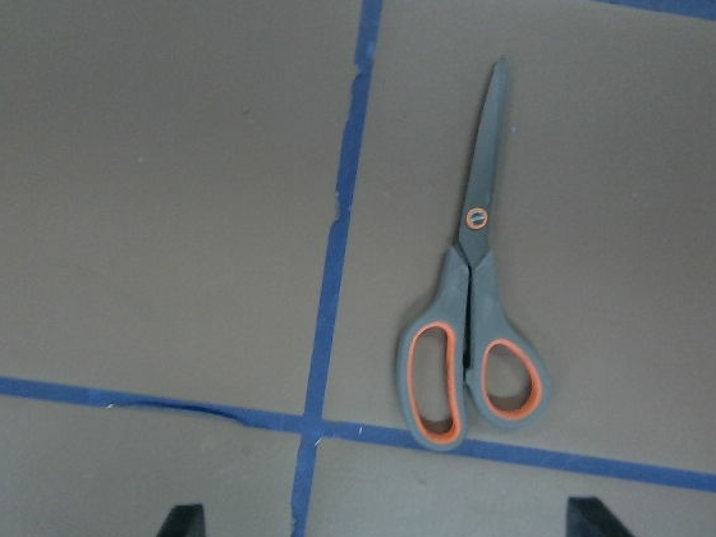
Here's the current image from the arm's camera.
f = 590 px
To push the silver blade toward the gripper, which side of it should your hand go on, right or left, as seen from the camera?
Right
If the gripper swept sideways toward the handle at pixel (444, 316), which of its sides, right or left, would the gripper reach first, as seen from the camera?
Left
